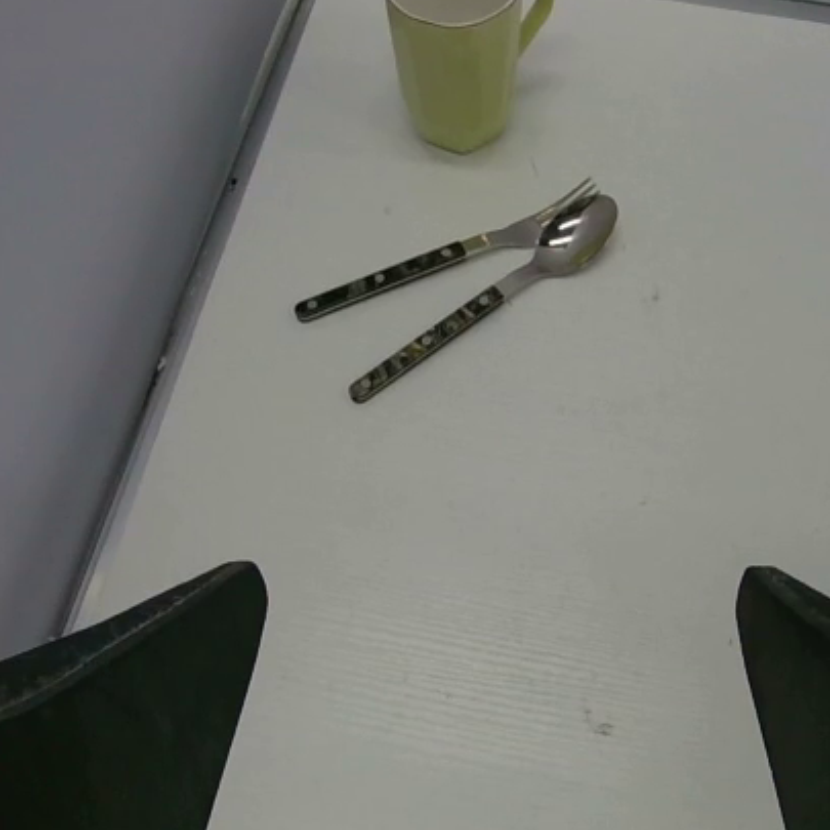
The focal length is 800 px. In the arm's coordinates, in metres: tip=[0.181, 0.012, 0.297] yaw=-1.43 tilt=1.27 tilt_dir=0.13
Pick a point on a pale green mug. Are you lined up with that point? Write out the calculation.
Pale green mug: at (464, 35)
Spot straight below the gripper: (501, 732)
Gap right in the picture ~ -0.029 m
Gap up in the picture ~ 0.377 m
Picture right, in the arm's axes = (cos(yaw), sin(yaw)) = (cos(-1.43), sin(-1.43)) = (0.140, -0.990)
Picture up, in the arm's axes = (-sin(yaw), cos(yaw)) = (0.990, 0.140)
Move = gap right * picture right + gap up * picture up = -0.029 * (0.140, -0.990) + 0.377 * (0.990, 0.140) = (0.369, 0.081) m
Target = tip + move = (0.181, 0.012) + (0.369, 0.081) = (0.550, 0.093) m
Length of the move = sqrt(0.369**2 + 0.081**2) = 0.378 m
Lined up (within 0.02 m)? 0.378 >= 0.02, so no
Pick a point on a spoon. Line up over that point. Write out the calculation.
Spoon: at (572, 238)
Spot straight below the gripper: (501, 732)
Gap right in the picture ~ 0.040 m
Gap up in the picture ~ 0.301 m
Picture right, in the arm's axes = (cos(yaw), sin(yaw)) = (cos(-1.43), sin(-1.43)) = (0.140, -0.990)
Picture up, in the arm's axes = (-sin(yaw), cos(yaw)) = (0.990, 0.140)
Move = gap right * picture right + gap up * picture up = 0.040 * (0.140, -0.990) + 0.301 * (0.990, 0.140) = (0.304, 0.003) m
Target = tip + move = (0.181, 0.012) + (0.304, 0.003) = (0.485, 0.015) m
Length of the move = sqrt(0.304**2 + 0.003**2) = 0.304 m
Lined up to begin with (within 0.02 m)? 0.304 >= 0.02, so no
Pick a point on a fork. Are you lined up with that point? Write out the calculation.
Fork: at (523, 234)
Spot straight below the gripper: (501, 732)
Gap right in the picture ~ 0.008 m
Gap up in the picture ~ 0.316 m
Picture right, in the arm's axes = (cos(yaw), sin(yaw)) = (cos(-1.43), sin(-1.43)) = (0.140, -0.990)
Picture up, in the arm's axes = (-sin(yaw), cos(yaw)) = (0.990, 0.140)
Move = gap right * picture right + gap up * picture up = 0.008 * (0.140, -0.990) + 0.316 * (0.990, 0.140) = (0.314, 0.036) m
Target = tip + move = (0.181, 0.012) + (0.314, 0.036) = (0.495, 0.048) m
Length of the move = sqrt(0.314**2 + 0.036**2) = 0.316 m
Lined up (within 0.02 m)? 0.316 >= 0.02, so no
